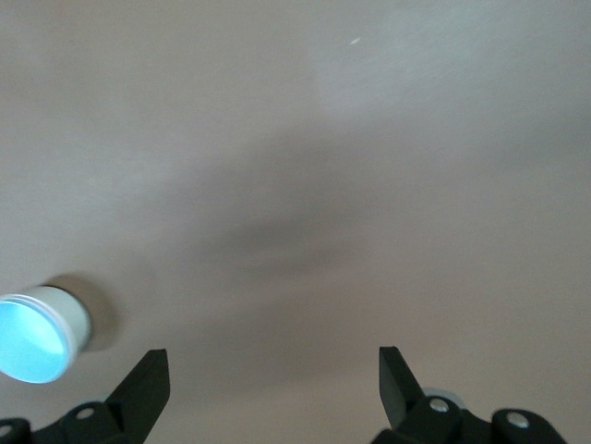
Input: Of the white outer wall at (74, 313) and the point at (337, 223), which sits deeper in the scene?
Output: The white outer wall at (74, 313) sits farther back.
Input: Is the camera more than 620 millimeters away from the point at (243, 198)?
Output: no
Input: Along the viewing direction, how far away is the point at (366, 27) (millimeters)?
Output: It's roughly 326 millimeters from the lens.
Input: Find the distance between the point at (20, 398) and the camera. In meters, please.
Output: Estimated at 0.559 meters.
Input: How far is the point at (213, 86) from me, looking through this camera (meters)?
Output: Somewhere near 0.365 meters.
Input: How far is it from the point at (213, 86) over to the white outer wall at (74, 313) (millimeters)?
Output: Around 335 millimeters, point to point.
